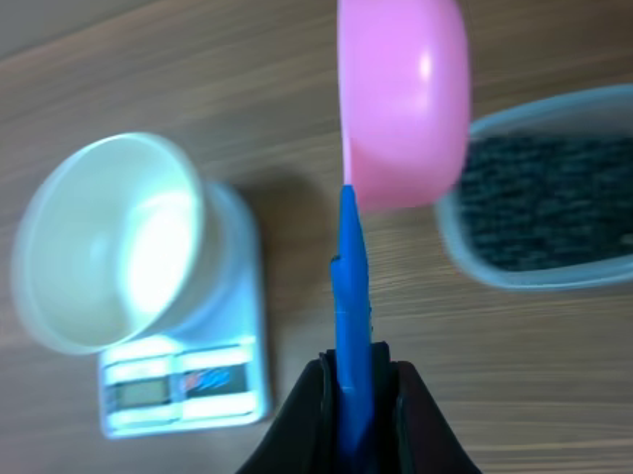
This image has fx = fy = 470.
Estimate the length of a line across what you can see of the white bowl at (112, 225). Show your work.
Actual size ≈ 17.1 cm
Edge pixels: (56, 350), (158, 137)
Size in pixels = √((158 - 56)² + (350 - 137)²) = 236 px
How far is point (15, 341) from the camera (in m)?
0.48
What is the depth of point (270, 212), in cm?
43.2
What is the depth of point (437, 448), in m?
0.06
